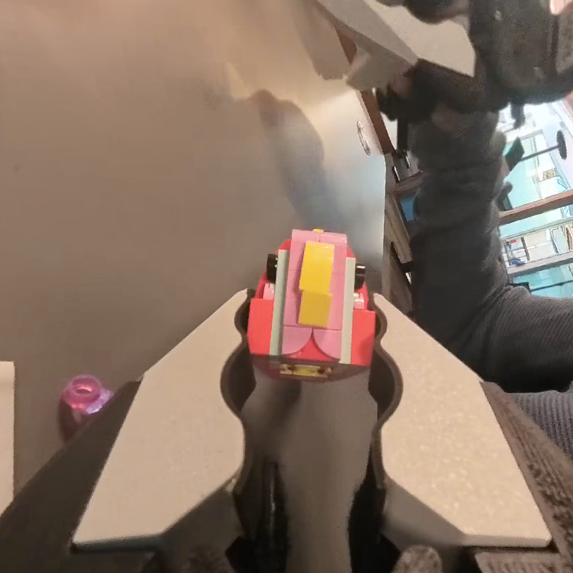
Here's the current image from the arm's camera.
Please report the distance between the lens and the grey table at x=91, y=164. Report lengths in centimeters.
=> 12.2 centimeters.
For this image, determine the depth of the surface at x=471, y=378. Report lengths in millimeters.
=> 90 millimeters.
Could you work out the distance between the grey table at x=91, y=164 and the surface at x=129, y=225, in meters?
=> 0.018 meters.
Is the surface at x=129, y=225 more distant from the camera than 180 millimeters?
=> No.
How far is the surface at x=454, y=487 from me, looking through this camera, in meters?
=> 0.064 meters.
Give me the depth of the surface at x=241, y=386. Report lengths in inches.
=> 4.0 inches.
